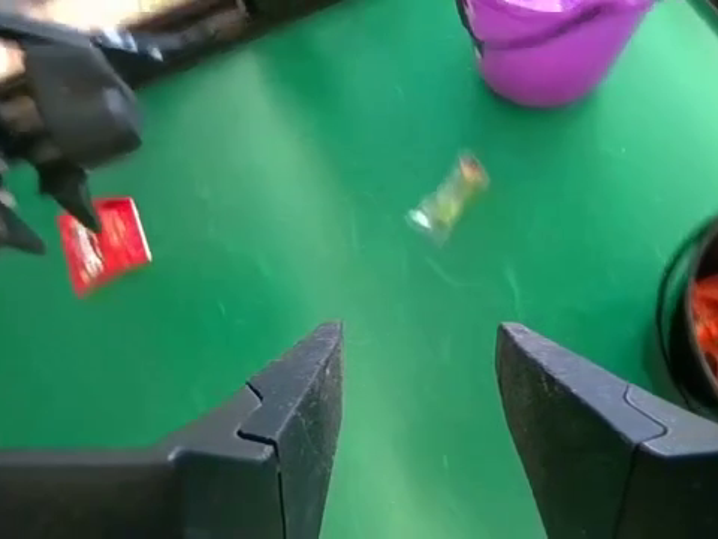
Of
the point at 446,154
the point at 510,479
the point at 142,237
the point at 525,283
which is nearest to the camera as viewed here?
the point at 510,479

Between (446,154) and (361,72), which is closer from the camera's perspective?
(446,154)

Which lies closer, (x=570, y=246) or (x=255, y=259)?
(x=570, y=246)

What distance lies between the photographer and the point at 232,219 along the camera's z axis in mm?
436

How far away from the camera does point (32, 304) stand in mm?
449

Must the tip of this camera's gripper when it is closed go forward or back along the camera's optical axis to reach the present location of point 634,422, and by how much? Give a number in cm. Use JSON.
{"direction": "back", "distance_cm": 4.7}

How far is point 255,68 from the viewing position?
49.2cm

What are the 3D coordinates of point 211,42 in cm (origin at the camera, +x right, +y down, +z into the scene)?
(-14.9, -23.0, 49.8)

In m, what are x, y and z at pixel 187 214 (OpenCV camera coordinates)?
(-0.154, -0.049, 0.448)

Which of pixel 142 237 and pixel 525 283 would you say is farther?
pixel 142 237

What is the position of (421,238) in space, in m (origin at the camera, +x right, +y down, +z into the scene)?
(0.051, -0.025, 0.394)

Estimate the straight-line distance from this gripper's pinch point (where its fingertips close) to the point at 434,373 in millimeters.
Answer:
257

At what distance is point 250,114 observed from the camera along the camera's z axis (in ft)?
1.55

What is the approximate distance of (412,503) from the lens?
33.0cm

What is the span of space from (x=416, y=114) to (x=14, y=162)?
0.983ft

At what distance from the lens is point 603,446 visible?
0.210 feet

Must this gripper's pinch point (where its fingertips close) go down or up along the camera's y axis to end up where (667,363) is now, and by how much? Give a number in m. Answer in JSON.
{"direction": "down", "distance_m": 0.034}

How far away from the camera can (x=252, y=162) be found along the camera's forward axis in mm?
453

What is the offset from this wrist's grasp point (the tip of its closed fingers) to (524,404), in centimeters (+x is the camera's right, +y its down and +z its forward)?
(1.4, 0.7, -1.9)

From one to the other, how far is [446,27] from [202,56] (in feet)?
0.81

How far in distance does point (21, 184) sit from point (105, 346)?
0.21 m

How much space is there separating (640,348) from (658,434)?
319 mm

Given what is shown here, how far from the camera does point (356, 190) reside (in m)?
0.42

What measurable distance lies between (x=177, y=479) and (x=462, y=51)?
0.48 meters

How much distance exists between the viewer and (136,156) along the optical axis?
48.4 centimetres

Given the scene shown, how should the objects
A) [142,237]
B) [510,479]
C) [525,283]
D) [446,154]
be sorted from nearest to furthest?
[510,479] < [525,283] < [446,154] < [142,237]

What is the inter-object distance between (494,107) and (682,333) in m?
0.26
